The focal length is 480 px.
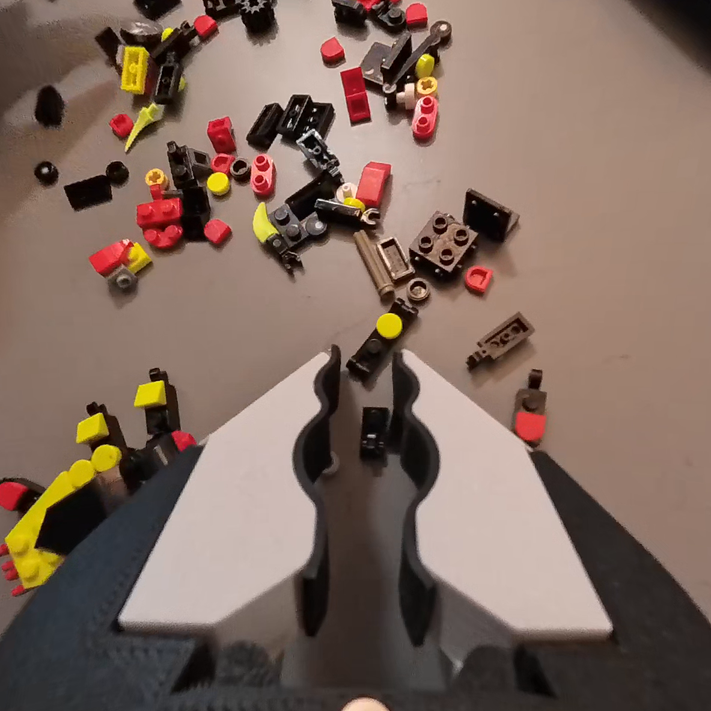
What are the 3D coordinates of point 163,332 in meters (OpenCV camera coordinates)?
(-0.067, -0.007, 0.173)

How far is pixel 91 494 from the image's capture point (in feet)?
0.446

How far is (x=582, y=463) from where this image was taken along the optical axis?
0.139 meters

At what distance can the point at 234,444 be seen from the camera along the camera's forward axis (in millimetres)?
94

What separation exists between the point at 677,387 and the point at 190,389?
0.505ft

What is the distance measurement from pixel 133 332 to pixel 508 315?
0.129m

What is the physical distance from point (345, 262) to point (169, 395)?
0.074 metres

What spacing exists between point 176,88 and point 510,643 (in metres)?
0.215

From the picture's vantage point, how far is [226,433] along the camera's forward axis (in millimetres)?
97

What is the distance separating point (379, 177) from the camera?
0.170m

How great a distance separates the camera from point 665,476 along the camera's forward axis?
13.5 cm

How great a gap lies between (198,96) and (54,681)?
0.668ft

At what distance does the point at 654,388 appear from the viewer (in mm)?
142

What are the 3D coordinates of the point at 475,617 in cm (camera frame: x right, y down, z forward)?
(1.6, 3.6, 6.3)

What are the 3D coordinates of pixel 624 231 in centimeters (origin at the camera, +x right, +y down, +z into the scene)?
(8.7, -4.0, 15.9)

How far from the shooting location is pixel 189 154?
0.609 feet

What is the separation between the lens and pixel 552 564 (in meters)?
0.069
